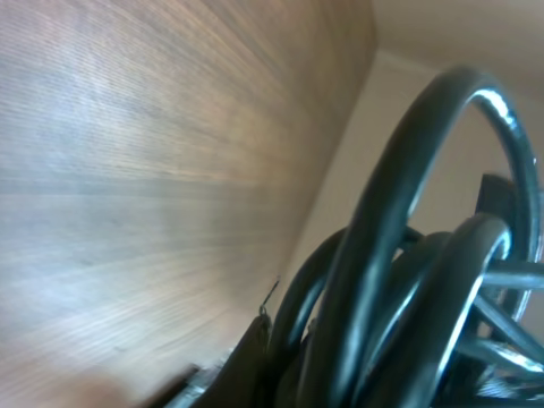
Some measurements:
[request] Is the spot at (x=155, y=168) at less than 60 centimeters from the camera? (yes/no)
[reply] yes
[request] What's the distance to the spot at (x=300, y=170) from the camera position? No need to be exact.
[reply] about 72 centimeters
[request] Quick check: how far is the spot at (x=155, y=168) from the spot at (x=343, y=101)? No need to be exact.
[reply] about 56 centimeters
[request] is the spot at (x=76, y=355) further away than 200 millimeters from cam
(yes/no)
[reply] yes
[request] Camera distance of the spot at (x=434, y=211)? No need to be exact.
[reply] about 84 centimeters
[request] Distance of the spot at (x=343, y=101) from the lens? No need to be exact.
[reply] about 79 centimeters
